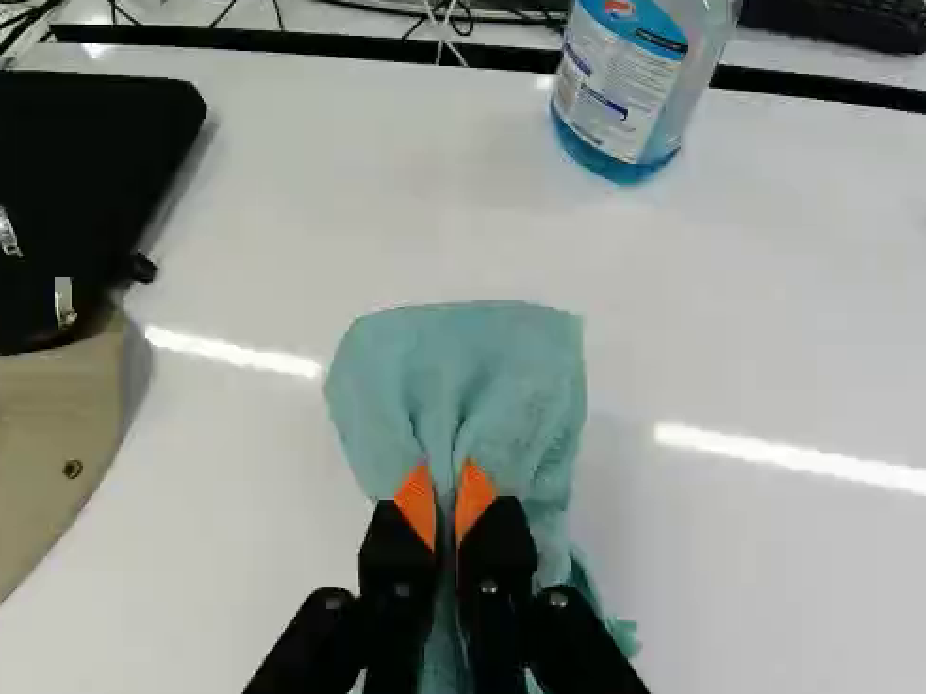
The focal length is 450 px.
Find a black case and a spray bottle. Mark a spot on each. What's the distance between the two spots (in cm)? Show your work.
Black case: at (0, 193), depth ≈ 31.5 cm
Spray bottle: at (623, 65), depth ≈ 29.1 cm
Gap in the image plane ≈ 44.2 cm
Depth gap = 31.5 - 29.1 = 2.4 cm
Distance = √(gap in the image plane² + depth gap²) = √(44.2² + 2.4²) = 44.3 cm
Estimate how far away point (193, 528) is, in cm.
26.7
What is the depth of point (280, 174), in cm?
37.6
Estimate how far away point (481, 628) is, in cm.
11.3
